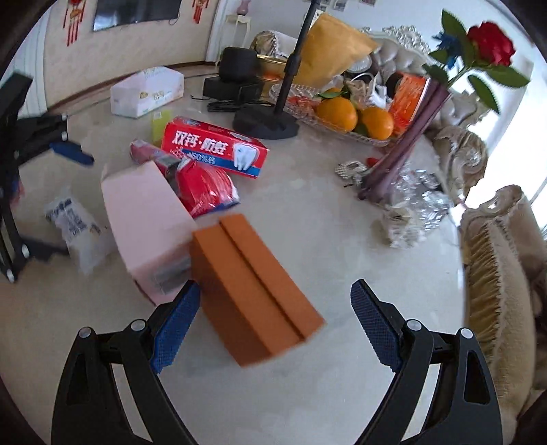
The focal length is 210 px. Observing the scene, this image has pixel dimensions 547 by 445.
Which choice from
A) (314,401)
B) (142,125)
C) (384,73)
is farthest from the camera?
(384,73)

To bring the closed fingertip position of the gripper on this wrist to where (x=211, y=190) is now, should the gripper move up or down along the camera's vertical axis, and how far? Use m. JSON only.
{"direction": "up", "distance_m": 0.064}

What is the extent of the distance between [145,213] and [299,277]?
0.127 metres

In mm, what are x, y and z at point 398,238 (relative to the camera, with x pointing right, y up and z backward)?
(141, -16, -214)

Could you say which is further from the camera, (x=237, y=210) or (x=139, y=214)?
(x=237, y=210)

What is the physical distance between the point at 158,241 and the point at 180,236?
0.012 m

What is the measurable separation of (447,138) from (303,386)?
4.036ft

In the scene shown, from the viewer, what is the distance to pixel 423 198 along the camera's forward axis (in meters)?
0.267

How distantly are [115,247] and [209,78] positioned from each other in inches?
15.52

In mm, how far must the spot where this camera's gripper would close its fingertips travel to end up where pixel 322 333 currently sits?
61

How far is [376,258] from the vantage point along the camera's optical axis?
211mm

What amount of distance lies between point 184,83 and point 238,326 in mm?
583

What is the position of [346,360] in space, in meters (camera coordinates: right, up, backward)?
(0.054, -0.106, -0.133)

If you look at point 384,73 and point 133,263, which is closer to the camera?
point 133,263

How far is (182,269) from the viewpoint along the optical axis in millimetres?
106

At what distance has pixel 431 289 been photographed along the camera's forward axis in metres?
0.203

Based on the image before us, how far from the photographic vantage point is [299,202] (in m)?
0.232

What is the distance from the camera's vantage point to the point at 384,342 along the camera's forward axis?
68 millimetres

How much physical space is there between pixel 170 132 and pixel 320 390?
246 millimetres

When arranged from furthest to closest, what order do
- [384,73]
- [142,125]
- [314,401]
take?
[384,73] > [142,125] > [314,401]

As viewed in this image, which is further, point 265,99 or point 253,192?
point 265,99

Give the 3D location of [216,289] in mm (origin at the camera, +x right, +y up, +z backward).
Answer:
(-29, -30, -93)

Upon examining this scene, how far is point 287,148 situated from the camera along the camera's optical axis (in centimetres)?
30.4

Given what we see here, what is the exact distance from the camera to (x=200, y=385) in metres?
0.099

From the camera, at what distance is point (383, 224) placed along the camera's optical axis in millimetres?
243

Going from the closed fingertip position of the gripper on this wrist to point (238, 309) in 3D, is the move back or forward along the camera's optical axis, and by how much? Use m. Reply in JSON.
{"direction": "back", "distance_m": 0.047}

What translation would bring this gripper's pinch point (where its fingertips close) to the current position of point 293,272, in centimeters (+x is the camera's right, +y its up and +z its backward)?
(1.3, -0.4, -4.4)
